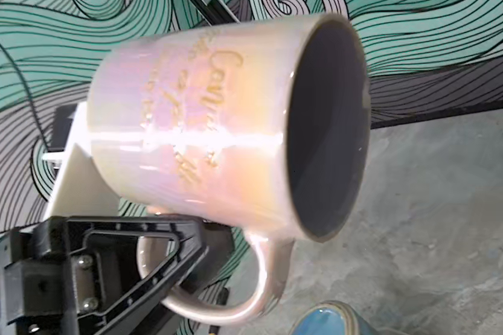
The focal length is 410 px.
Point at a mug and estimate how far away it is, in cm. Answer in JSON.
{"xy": [208, 131], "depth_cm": 15.6}
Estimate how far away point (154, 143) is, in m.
0.171
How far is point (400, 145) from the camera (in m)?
0.665
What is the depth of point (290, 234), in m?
0.164
